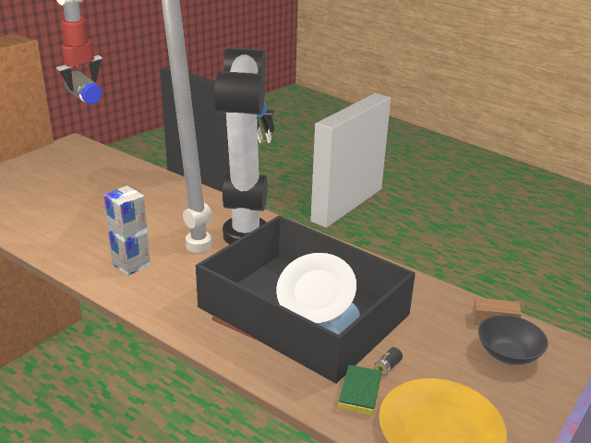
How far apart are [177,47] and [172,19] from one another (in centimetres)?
6.3

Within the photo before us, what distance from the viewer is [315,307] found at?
1523 mm

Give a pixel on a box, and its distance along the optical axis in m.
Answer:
(127, 230), 1.687 m

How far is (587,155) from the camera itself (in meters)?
3.92

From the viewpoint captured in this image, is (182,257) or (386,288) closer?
(386,288)

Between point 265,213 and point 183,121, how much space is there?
451 mm

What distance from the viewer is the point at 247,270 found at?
5.723 ft

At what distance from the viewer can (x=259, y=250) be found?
5.764ft

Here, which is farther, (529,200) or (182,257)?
(529,200)

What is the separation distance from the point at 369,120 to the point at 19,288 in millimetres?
1836

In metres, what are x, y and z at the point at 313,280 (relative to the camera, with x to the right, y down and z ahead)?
(0.040, 0.132, 1.564)

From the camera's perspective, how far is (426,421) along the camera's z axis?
1.35 metres

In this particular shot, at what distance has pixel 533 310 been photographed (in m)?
2.94

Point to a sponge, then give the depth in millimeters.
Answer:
(360, 389), 1388 millimeters

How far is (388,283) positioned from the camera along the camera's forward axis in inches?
64.28

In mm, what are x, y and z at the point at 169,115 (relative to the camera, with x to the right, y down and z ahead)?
(-522, -438, 2883)

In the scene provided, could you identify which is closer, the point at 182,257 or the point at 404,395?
the point at 404,395

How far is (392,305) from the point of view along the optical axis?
1539 millimetres

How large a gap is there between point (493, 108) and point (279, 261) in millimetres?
2832
